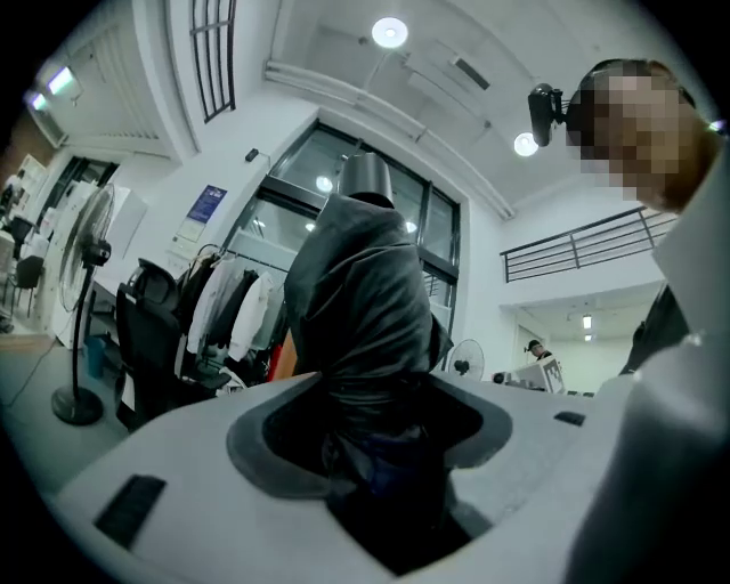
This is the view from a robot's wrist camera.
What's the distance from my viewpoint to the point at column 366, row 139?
Approximately 2515 mm.
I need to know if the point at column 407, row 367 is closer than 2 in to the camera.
No.
